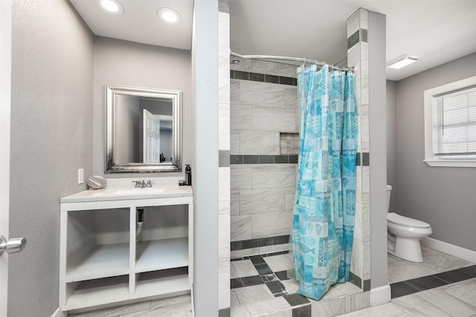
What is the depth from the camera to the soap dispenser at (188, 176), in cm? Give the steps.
Edges: (188, 164), (188, 185)
Actual size across the view ≈ 22.6 cm
Size in the image = 185 − 164 = 21 px
Focal length ≈ 190 px
Depth = focal length × actual size / size in the image = 190 × 22.6 / 21 = 204.5 cm
